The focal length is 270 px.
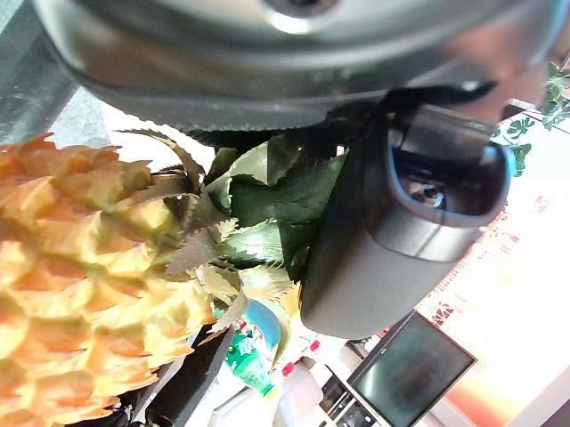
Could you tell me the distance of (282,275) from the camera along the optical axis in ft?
0.282

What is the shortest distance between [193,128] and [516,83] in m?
0.065

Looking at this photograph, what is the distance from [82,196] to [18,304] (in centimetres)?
3.0

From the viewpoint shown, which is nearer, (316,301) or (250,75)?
(250,75)

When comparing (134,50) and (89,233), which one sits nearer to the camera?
(134,50)

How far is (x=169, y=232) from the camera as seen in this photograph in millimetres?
82

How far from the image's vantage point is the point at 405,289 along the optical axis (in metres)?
0.061

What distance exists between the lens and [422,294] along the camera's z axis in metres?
0.063

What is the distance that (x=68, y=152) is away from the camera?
8.2 centimetres

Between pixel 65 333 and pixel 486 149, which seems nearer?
pixel 486 149

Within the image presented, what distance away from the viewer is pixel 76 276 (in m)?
0.070

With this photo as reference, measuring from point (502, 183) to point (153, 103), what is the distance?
69 millimetres

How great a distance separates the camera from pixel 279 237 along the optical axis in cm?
7.9

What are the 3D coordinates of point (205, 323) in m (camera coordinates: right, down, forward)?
(-0.034, 0.036, 0.098)

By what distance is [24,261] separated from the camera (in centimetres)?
6.5

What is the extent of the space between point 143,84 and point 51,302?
0.059 meters

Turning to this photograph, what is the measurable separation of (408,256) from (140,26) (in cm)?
6.0

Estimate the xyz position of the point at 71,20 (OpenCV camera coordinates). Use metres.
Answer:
(-0.035, -0.032, 0.041)

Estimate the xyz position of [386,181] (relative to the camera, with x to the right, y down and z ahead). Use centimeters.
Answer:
(1.6, -0.8, 4.8)

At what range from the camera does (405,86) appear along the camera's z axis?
0.046 metres
